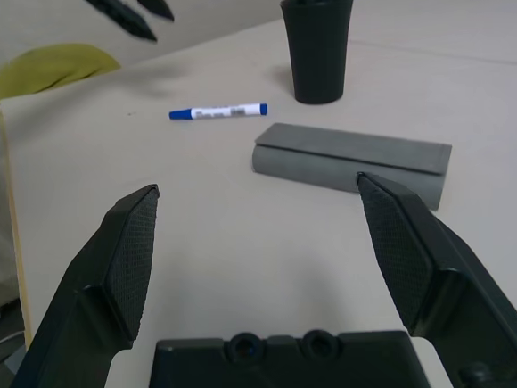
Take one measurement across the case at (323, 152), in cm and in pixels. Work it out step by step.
Real size ~ 15.2 cm
Edge pixels: (257, 139), (444, 178)
Apparent size = sqrt((444 - 257)**2 + (178 - 139)**2) = 191 px
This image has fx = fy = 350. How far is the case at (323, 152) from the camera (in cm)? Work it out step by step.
Distance from the camera = focal length * real size / apparent size = 350 * 15.2 / 191 = 27.9 cm
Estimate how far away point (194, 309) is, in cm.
20.8
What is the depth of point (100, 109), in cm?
53.5
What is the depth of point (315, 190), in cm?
28.7
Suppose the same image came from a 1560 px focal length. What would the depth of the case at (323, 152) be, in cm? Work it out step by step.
Distance from the camera = focal length * real size / apparent size = 1560 * 15.2 / 191 = 124.1 cm
